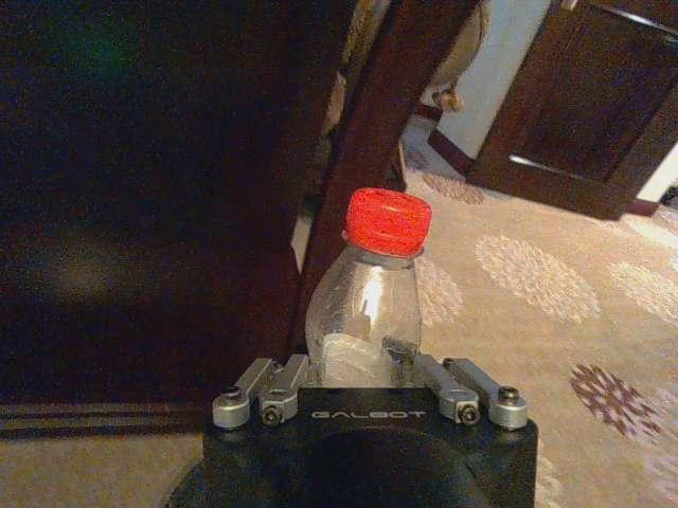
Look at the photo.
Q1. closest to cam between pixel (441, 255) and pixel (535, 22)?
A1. pixel (441, 255)

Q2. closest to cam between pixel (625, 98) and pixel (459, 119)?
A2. pixel (625, 98)

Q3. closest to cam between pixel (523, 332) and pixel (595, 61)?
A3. pixel (523, 332)

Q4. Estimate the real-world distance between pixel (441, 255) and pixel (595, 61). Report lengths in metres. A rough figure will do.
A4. roughly 1.1 m

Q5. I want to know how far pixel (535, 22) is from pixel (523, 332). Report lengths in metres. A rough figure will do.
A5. roughly 1.2 m

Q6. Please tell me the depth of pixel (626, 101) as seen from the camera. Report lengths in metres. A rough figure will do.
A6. roughly 1.7 m

